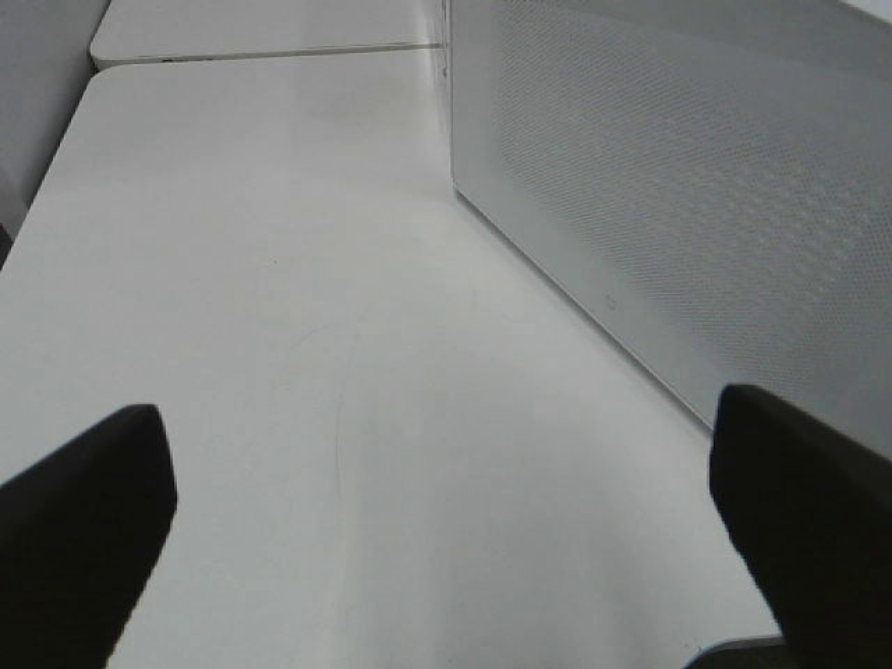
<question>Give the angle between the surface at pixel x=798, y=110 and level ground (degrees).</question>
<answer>About 89 deg.</answer>
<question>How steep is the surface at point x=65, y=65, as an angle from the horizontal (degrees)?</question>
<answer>About 89 deg.</answer>
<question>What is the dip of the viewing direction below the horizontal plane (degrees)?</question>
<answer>About 51 deg.</answer>
